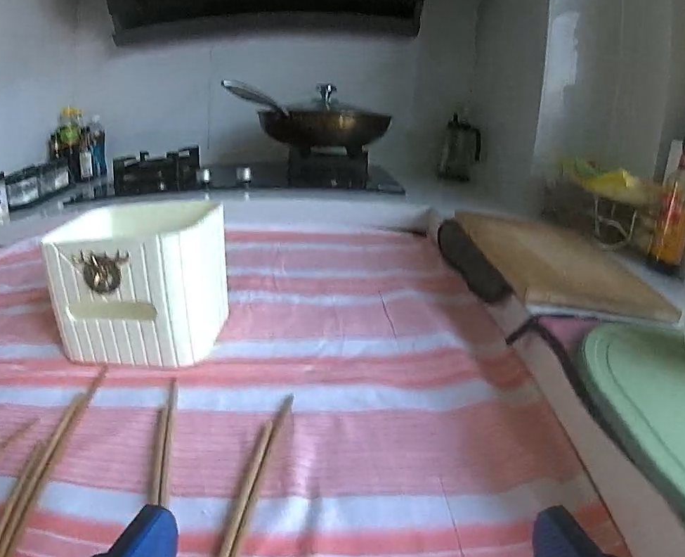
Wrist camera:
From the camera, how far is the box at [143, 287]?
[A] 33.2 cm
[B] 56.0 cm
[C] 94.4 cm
[A]
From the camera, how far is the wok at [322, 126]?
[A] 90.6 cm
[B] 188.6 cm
[A]
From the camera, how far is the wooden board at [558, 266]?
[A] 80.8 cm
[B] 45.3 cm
[B]
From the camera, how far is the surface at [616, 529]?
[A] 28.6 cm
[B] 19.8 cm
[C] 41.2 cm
[B]
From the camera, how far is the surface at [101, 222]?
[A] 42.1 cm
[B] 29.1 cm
[A]
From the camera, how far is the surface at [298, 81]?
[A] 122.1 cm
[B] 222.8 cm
[A]
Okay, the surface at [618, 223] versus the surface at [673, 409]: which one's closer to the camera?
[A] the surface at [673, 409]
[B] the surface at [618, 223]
[A]
